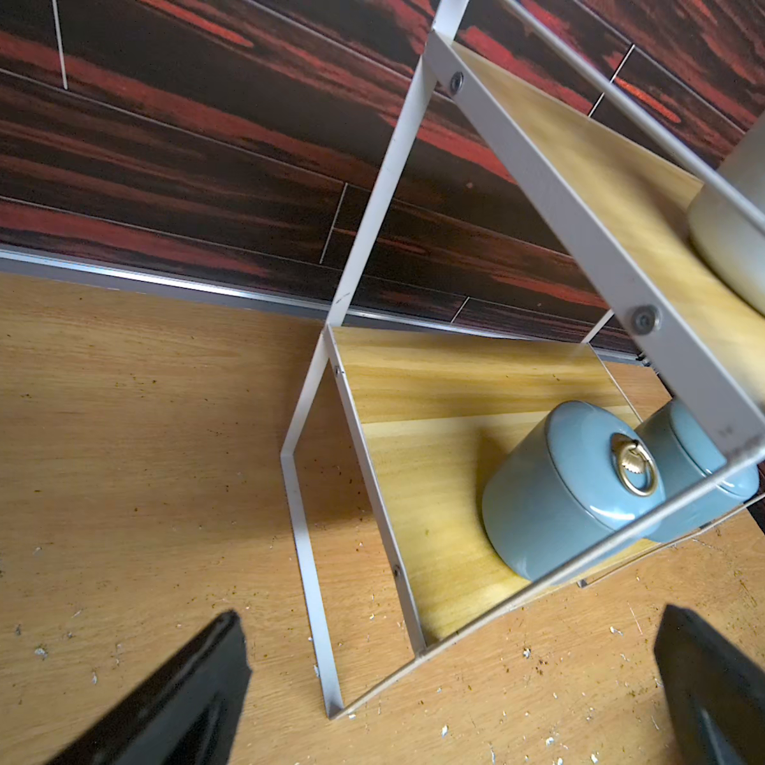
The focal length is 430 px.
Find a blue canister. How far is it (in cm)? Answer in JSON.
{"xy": [574, 484], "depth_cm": 20.2}
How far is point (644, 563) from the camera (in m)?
0.55
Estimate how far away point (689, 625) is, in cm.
8.2
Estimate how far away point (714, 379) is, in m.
0.10
